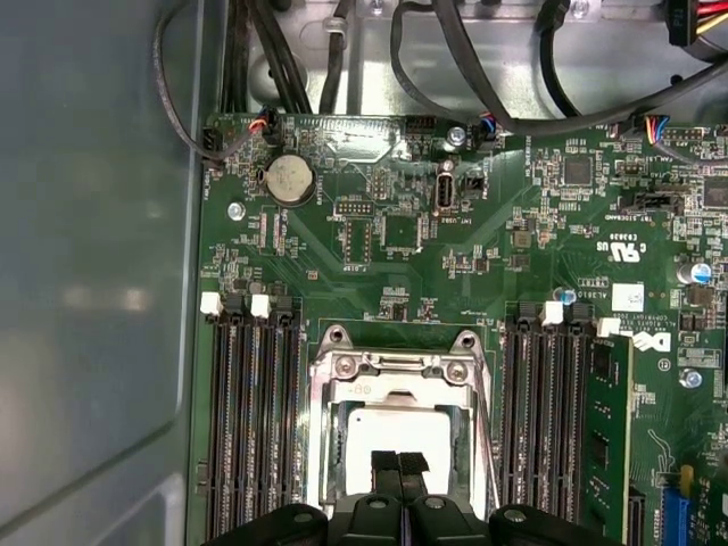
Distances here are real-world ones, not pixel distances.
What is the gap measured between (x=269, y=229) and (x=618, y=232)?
0.488 ft

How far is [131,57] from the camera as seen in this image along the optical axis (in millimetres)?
147

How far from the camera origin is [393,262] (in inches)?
7.59

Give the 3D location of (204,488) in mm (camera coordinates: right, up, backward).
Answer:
(-69, -90, -192)

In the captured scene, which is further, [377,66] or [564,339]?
[377,66]

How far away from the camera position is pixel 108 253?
13.9cm

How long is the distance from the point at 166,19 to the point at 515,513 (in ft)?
0.623

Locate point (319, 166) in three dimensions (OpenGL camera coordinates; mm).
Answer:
(-20, 49, -196)

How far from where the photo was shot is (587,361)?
0.182m

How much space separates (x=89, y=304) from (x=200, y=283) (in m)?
0.067

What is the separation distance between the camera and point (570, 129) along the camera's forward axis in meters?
0.183

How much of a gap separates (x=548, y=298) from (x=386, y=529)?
12.8cm

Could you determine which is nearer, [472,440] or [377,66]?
[472,440]

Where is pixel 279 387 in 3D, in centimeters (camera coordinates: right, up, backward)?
(-3.6, -4.6, -19.3)

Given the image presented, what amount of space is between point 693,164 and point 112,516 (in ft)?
0.808

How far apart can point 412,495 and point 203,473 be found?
113 millimetres

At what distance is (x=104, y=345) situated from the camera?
13.8 centimetres

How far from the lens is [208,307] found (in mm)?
179

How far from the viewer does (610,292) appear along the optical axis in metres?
0.188

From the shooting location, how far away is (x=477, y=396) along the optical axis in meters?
0.187
